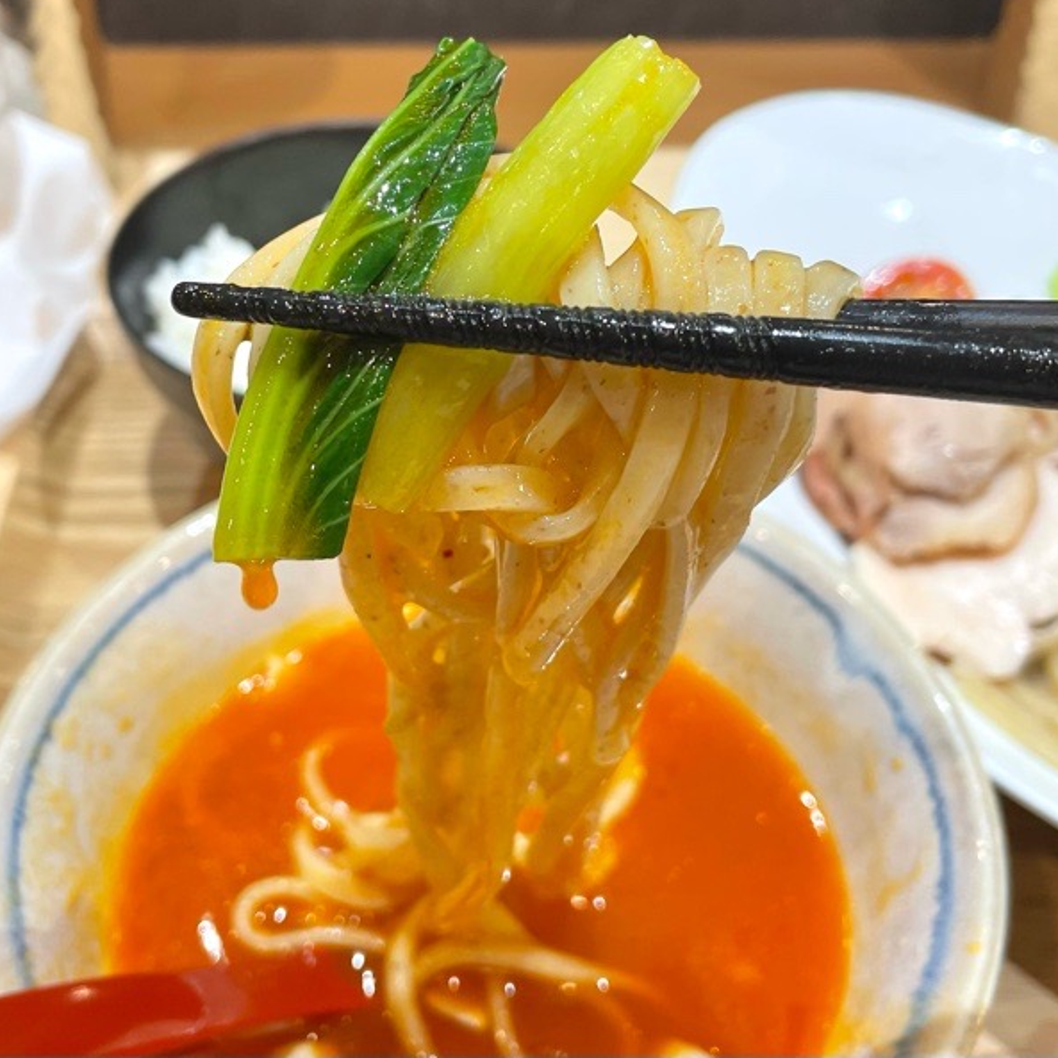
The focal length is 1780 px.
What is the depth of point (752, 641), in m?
0.37
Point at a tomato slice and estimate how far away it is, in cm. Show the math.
Location: (917, 281)
Edge pixels: (864, 279), (971, 286)
Size in pixels = √((971 - 864)² + (286 - 279)²) = 107 px
Real size ≈ 2.8 cm
Distance from the camera = focal length × real size / size in pixels = 1780 × 2.8 / 107 = 46.6 cm
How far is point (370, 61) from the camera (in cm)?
58.2
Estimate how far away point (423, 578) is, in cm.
30.3
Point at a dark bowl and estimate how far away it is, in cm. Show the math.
Location: (234, 202)
Edge pixels: (120, 316), (373, 123)
Size in pixels = √((373 - 120)² + (316 - 123)²) = 318 px
Real size ≈ 8.6 cm
Distance from the camera = focal length × real size / size in pixels = 1780 × 8.6 / 318 = 48.1 cm
